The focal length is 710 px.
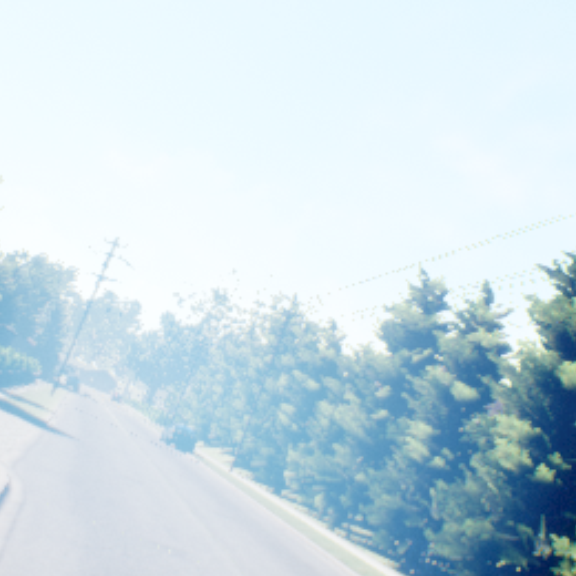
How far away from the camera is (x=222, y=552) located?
45.0 ft

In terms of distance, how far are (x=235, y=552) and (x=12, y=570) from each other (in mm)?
7879

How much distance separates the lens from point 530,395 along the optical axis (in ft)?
74.2

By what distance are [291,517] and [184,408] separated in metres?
45.9

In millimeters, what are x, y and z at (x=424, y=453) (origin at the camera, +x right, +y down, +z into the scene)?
(4460, 5792, 26005)

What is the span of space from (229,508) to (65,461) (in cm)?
725

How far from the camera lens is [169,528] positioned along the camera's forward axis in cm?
1382

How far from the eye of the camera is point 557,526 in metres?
21.1

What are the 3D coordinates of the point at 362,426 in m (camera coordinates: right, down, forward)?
(2.92, 6.10, 32.10)

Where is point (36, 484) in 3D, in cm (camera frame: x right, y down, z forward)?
(-464, 361, 1239)

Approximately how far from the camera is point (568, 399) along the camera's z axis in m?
21.7

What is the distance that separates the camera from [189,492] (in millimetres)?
22205

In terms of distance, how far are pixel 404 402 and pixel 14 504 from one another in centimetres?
2374

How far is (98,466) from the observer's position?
62.5 feet

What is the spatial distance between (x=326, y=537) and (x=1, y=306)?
1909cm

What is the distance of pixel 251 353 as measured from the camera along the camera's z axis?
194 ft

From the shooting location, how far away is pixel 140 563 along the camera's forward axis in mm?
9904

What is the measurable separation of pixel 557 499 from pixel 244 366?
1570 inches
